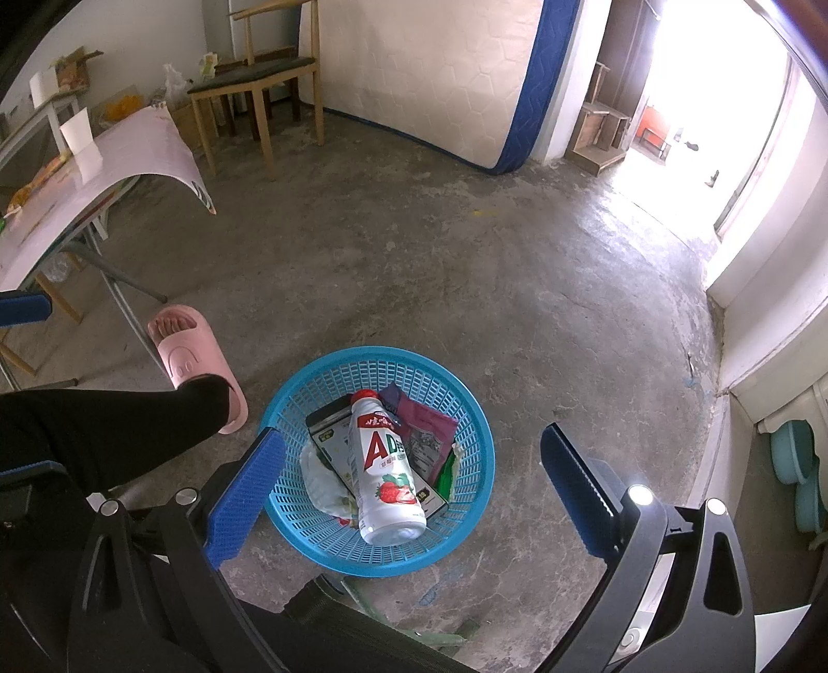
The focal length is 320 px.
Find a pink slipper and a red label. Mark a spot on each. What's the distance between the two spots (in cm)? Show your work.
Pink slipper: at (191, 353), depth ≈ 43.2 cm
Red label: at (369, 421), depth ≈ 35.7 cm
Offset across the image ≈ 31.9 cm
Depth offset = 43.2 − 35.7 = 7.5 cm
Straight-line distance = √(offset across the image² + depth offset²) = √(31.9² + 7.5²) = 32.8 cm
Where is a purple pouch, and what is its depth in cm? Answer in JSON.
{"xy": [427, 430], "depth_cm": 39.3}
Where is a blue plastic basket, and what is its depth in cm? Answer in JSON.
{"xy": [329, 543], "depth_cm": 28.9}
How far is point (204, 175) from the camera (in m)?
1.021
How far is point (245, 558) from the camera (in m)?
0.393
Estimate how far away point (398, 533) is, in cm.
26.7
